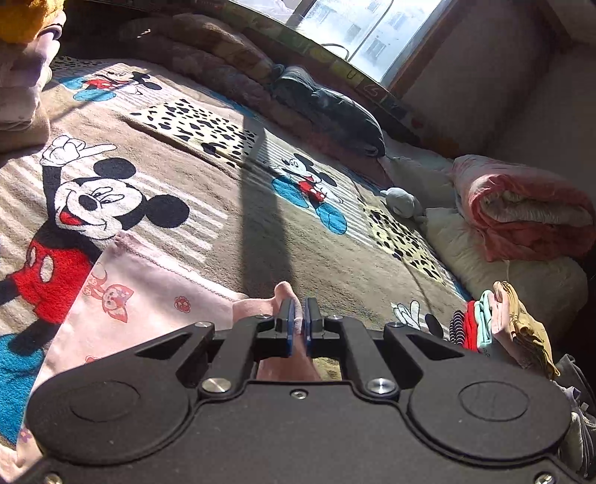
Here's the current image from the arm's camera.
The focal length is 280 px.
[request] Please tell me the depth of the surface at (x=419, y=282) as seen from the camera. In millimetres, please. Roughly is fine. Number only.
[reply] 596
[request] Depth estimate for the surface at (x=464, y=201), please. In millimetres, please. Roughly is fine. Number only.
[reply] 832
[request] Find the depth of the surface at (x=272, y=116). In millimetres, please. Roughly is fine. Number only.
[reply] 994
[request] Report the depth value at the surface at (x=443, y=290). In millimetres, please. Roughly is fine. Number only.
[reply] 637
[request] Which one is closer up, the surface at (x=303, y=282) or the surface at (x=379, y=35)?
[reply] surface at (x=303, y=282)
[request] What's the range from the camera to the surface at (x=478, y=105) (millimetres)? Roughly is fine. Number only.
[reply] 1397
